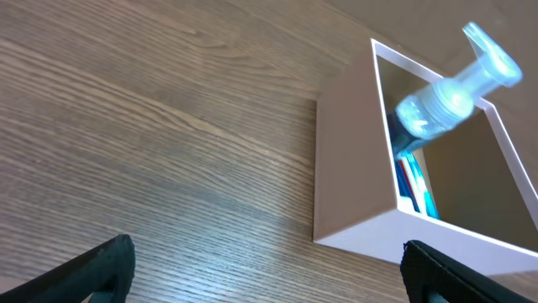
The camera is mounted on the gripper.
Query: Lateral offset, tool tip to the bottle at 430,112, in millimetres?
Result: 139 millimetres to the right.
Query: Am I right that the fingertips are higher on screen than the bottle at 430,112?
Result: No.
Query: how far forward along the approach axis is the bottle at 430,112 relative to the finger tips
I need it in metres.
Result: Around 0.155 metres.
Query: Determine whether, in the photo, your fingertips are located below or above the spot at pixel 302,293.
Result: Above.
